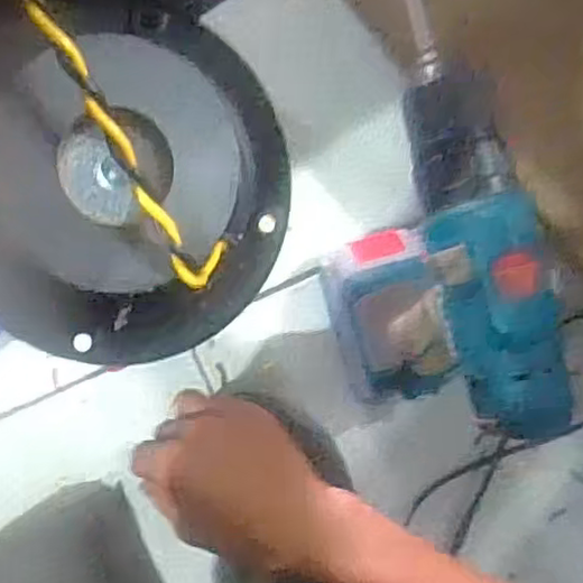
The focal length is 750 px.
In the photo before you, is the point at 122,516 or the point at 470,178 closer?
the point at 470,178

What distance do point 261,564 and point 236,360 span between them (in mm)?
183

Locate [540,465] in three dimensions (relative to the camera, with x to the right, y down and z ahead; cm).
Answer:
(18.1, 12.8, 54.7)

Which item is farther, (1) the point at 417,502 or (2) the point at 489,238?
(1) the point at 417,502

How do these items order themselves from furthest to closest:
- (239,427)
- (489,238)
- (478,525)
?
(478,525)
(239,427)
(489,238)

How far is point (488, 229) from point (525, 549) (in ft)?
1.011

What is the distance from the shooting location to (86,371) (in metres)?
0.511

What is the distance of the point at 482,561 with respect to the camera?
21.13 inches

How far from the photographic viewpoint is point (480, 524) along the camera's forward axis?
1.774 ft

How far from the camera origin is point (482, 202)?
0.351 m

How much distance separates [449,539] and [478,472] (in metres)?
0.053

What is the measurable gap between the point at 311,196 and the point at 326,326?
0.316 feet

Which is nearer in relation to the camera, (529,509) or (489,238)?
(489,238)

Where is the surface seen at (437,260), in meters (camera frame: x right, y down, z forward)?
(0.068, -0.013, 0.358)

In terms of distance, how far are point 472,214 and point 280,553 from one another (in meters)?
0.192

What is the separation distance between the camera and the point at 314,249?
55.9 centimetres

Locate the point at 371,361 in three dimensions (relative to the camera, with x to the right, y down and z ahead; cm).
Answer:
(5.2, 4.7, 49.3)

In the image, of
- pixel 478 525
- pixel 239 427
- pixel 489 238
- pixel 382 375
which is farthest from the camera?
pixel 478 525

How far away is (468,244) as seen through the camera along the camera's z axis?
0.349 metres

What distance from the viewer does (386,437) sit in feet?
1.770

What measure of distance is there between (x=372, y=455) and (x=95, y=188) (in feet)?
1.345

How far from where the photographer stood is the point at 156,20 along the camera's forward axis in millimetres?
208

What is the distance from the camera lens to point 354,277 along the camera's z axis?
0.507 meters
